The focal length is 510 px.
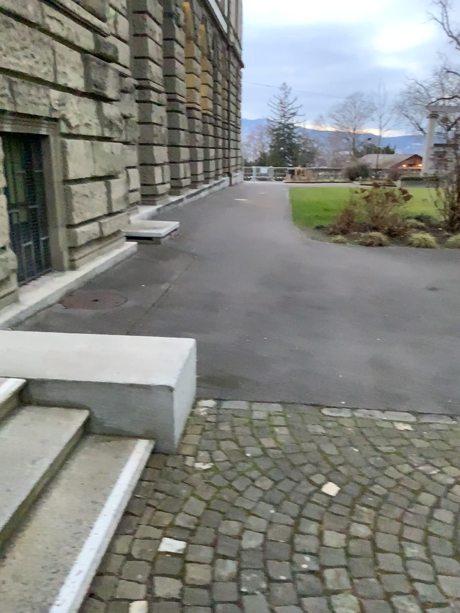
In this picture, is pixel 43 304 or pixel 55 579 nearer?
pixel 55 579

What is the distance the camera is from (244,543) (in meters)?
2.10

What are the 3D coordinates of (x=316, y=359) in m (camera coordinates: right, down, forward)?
(0.69, 0.47, 4.00)

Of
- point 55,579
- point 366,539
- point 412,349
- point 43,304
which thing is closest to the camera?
point 55,579

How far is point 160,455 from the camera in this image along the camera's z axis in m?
2.65

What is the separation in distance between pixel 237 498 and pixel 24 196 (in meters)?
3.72

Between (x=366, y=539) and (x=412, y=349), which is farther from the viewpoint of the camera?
(x=412, y=349)

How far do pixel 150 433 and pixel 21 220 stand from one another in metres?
3.03

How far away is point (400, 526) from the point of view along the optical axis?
2.19m

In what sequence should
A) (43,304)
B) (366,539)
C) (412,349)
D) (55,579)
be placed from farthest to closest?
(43,304)
(412,349)
(366,539)
(55,579)

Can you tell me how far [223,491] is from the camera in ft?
7.89

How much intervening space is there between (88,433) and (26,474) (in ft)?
1.84

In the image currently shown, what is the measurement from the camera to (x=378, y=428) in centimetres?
300

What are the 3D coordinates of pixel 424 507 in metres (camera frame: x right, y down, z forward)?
(0.89, 0.95, 2.32)

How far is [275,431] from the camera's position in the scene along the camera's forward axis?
2.94 m

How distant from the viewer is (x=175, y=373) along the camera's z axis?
2723 mm

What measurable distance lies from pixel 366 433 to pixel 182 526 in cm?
127

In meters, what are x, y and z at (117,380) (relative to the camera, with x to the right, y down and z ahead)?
(-0.57, 0.42, 2.61)

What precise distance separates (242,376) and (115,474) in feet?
4.82

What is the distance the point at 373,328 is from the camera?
4.77 meters

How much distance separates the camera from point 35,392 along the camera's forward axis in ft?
8.71

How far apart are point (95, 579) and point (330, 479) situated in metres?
1.18
